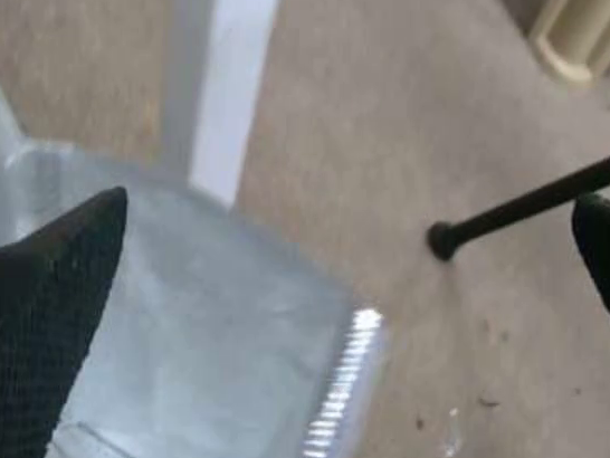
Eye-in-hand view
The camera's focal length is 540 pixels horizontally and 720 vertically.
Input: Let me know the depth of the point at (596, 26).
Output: The depth is 28.0 inches.
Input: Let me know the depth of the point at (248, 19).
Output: The depth is 8.2 inches.
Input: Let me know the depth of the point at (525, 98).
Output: The depth is 26.0 inches.
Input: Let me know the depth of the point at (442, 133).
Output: The depth is 22.9 inches.
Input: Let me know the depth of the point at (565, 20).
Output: The depth is 28.5 inches.
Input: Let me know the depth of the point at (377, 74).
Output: The depth is 23.4 inches.
